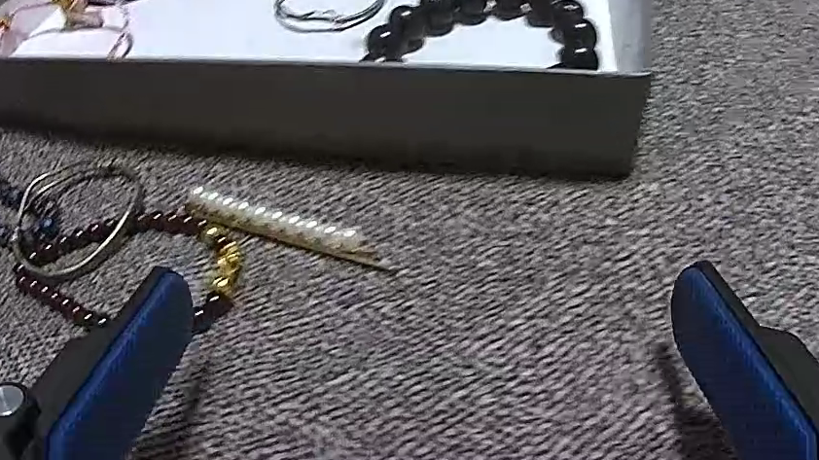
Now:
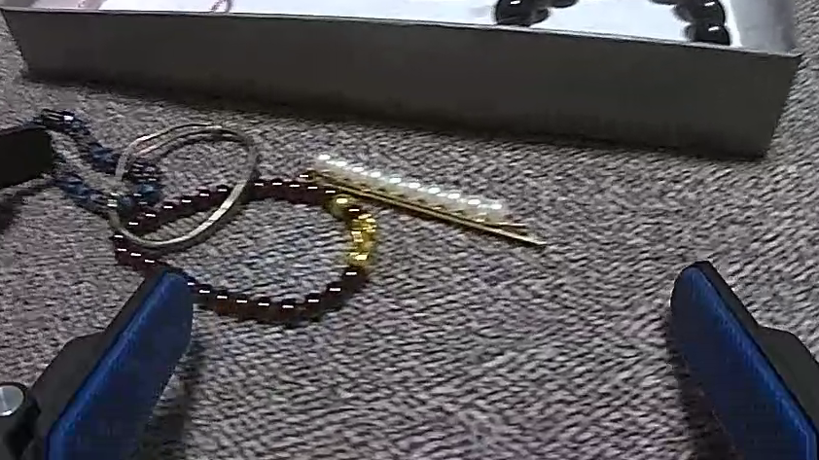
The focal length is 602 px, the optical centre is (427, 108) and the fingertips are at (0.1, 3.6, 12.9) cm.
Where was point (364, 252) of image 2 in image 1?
[225, 279]
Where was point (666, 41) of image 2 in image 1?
[522, 69]
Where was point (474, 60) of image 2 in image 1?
[340, 95]
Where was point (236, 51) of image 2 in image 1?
[129, 91]
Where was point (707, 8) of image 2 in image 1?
[578, 29]
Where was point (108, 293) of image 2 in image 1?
[10, 319]
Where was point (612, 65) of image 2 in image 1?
[468, 94]
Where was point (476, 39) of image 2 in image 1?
[340, 75]
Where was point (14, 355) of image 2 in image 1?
out of view
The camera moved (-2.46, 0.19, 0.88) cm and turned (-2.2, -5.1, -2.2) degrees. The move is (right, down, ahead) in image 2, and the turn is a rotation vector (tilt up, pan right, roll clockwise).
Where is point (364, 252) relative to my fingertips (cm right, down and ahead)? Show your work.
Same point in image 1: (225, 279)
Lens distortion: too large to triangulate
Estimated depth ≈ 13.9 cm
Right of the camera = (x - centre x) * depth / focal length = (364 - 427) * 13.9 / 602 = -1.5 cm
Down from the camera = (y - centre y) * depth / focal length = (252 - 108) * 13.9 / 602 = 3.3 cm
Offset = (right, down, depth) - fingertips = (-1.5, 3.3, 13.9) - (0.1, 3.6, 12.9) = (-1.6, -0.3, 1.0) cm
Between the fingers? maybe
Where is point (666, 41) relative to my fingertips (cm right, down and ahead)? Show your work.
Same point in image 1: (522, 69)
Lens distortion: too large to triangulate
Estimated depth ≈ 13.8 cm
Right of the camera ≈ 5.8 cm
Down from the camera ≈ -1.6 cm
Offset = (right, down, depth) - fingertips = (5.8, -1.6, 13.8) - (0.1, 3.6, 12.9) = (5.7, -5.2, 0.9) cm
Between the fingers? no
